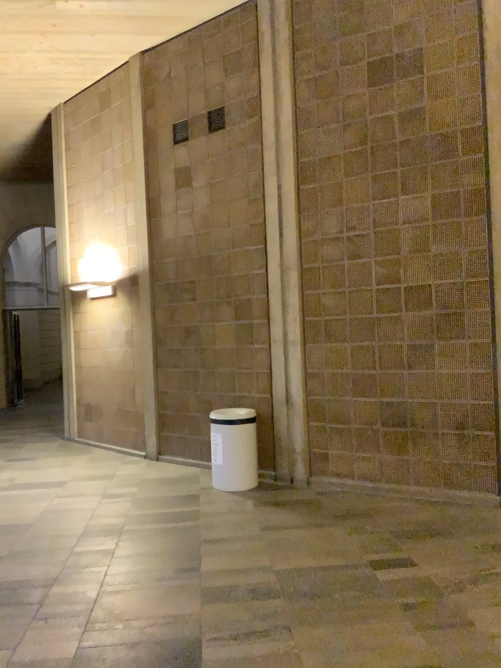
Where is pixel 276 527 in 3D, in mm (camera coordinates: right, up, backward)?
(203, -1498, -4164)

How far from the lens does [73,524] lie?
436cm

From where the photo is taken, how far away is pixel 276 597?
122 inches

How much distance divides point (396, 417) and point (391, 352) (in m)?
0.58

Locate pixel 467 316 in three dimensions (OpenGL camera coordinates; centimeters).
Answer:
(180, 9, -460)

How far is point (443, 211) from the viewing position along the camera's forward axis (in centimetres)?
468

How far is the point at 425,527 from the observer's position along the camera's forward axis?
13.4 ft

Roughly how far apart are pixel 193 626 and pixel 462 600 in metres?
1.43

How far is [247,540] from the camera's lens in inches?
155

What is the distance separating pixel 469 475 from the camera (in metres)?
4.63

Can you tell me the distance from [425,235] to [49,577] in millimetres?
3825

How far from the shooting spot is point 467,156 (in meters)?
4.58

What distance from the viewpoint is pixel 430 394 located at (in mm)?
4777

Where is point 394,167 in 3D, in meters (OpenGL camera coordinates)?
(1.27, 1.41, -4.91)

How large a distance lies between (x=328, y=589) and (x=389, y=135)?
147 inches

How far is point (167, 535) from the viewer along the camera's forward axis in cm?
408

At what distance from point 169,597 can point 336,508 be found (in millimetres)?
1829
